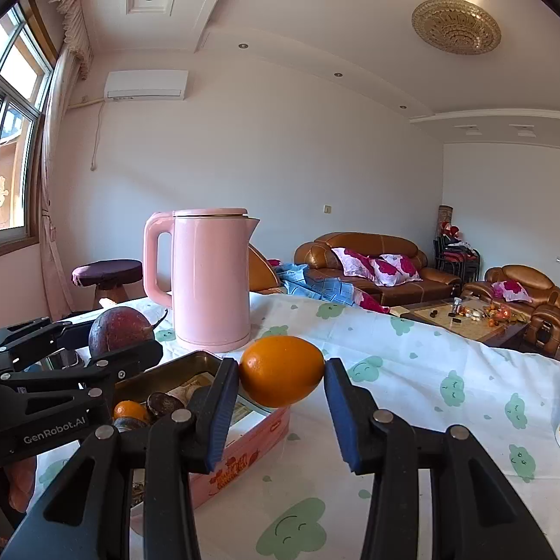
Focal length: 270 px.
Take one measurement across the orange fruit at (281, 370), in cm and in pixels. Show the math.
True span ≈ 3.3 cm
Endpoints: (281, 335), (281, 406)
Span in the image = 406 − 335 = 71 px
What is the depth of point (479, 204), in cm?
317.6
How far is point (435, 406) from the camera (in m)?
0.285
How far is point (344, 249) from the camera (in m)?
2.618
